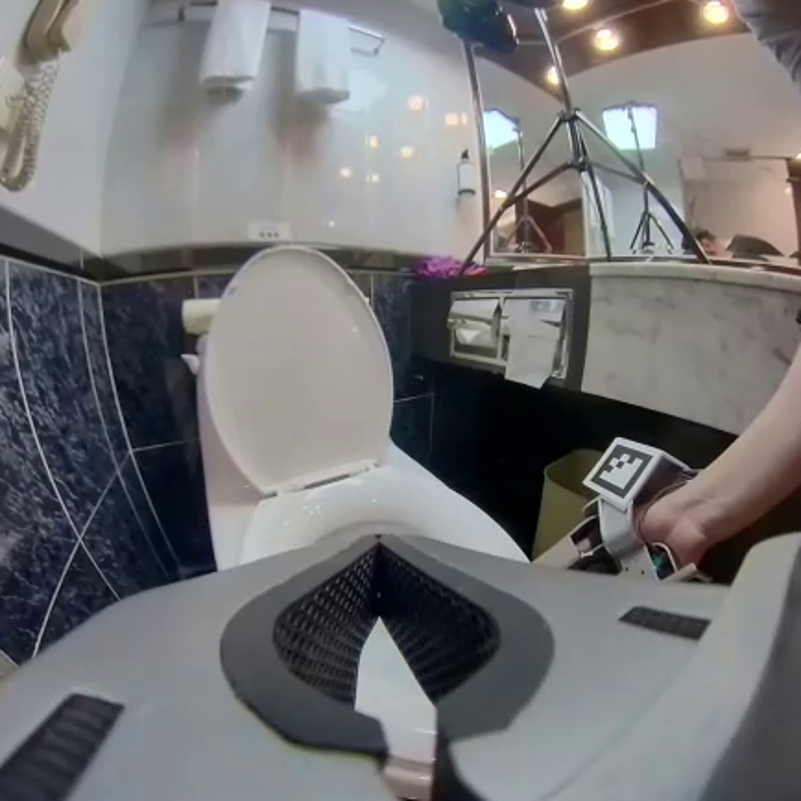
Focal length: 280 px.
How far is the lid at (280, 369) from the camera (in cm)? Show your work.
Physical size ≈ 34.7 cm
Opposite edges: (205, 391), (382, 340)
Size in pixels = √((382 − 205)² + (391 − 340)²) = 184 px
Distance from the camera = focal length × physical size ÷ size in pixels = 280 × 34.7 ÷ 184 = 52.8 cm
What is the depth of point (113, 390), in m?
0.519
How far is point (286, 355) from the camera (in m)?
0.494
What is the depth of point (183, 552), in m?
0.690
